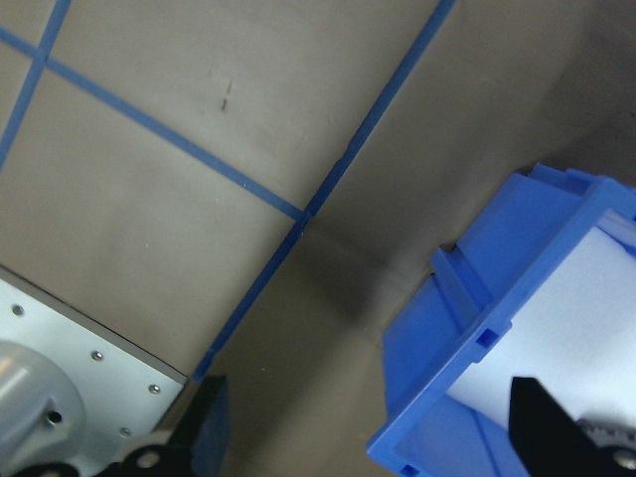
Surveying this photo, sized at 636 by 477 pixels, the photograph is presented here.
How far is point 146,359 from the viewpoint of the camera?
41.8cm

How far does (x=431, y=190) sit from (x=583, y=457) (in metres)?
0.28

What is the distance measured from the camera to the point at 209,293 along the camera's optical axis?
401 mm

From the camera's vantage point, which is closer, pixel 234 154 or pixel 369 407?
pixel 234 154

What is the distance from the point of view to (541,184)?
30.2cm

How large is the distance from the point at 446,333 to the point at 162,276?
0.804ft

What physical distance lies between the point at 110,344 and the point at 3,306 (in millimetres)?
99

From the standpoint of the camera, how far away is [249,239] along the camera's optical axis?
0.39m

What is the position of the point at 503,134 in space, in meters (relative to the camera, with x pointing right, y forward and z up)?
(0.138, 0.350, 0.079)

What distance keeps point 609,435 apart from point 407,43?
0.35 metres

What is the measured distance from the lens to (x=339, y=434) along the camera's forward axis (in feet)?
1.42

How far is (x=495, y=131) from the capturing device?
349mm

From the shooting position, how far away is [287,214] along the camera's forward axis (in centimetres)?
37.7

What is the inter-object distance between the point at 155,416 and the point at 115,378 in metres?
0.05

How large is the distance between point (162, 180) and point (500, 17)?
0.933 ft

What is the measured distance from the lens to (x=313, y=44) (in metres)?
0.34

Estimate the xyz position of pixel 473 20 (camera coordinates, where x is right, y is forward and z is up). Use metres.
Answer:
(0.108, 0.329, 0.157)

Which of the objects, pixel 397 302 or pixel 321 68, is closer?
pixel 321 68

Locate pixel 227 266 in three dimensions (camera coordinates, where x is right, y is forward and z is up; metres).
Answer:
(-0.081, 0.393, -0.024)

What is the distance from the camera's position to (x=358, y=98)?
0.35 meters

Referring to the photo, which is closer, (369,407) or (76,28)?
(76,28)
